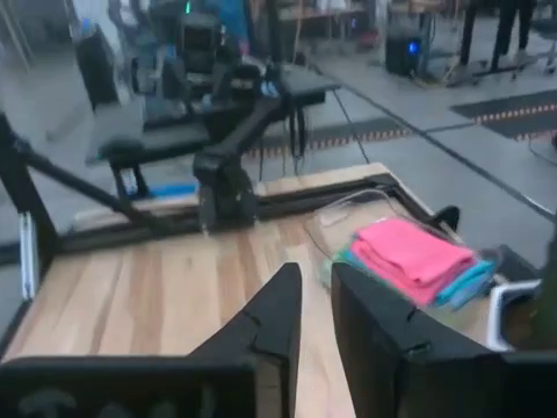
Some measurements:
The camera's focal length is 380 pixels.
Q1. How distant is pixel (72, 202) from pixel (484, 109) (meters)? A rough figure will do. Just the number.
A1. 3.4

Q2. Tell me how far into the scene pixel (413, 89) sits, measured from the camera. Measure in meters. A rough figure will do. Just the number.
A2. 3.9

Q3. I'd like to know which is nearer the camera: pixel (494, 77) or pixel (113, 300).
A3. pixel (113, 300)

Q4. Give the depth of pixel (72, 202) relative to the camera. Measure in meters. A rough figure will do. Just the number.
A4. 0.8

Q5. Tell me how far it is between pixel (494, 77) and pixel (413, 89). Measure in meters. A rough figure will do. Just the number.
A5. 0.9

Q6. Let me know whether pixel (74, 125) is farther from the camera than 2 m.
A6. yes

Q7. please estimate depth for pixel (393, 265)
Measure in meters. A rough figure will do. Just the number.
A7. 0.5

Q8. What depth does the camera see pixel (484, 109) at (meters)? A rough figure will do. Just the number.
A8. 3.2

